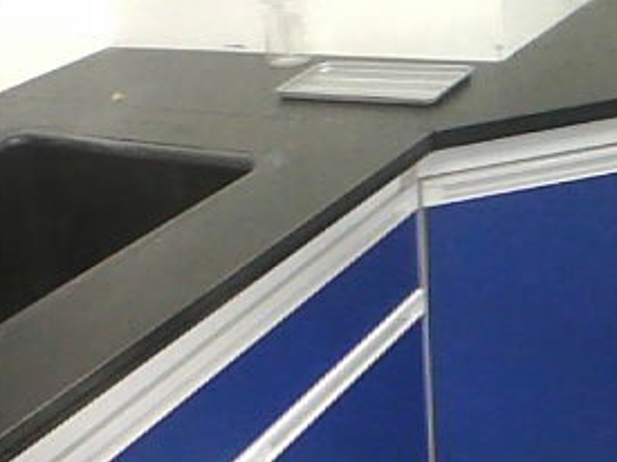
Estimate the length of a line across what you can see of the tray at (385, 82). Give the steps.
Physical size ≈ 23.6 cm
Endpoints: (290, 80), (459, 84)
Size in pixels = √((459 - 290)² + (84 - 80)²) = 169 px
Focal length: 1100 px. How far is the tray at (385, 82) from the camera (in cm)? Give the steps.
Distance from the camera = focal length · physical size / size in pixels = 1100 · 23.6 / 169 = 153.6 cm
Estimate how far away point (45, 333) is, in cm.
94.1
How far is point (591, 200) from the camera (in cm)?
140.8
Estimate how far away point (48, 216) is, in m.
1.500
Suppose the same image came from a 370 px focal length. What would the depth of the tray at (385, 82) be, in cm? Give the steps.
Distance from the camera = focal length · physical size / size in pixels = 370 · 23.6 / 169 = 51.7 cm
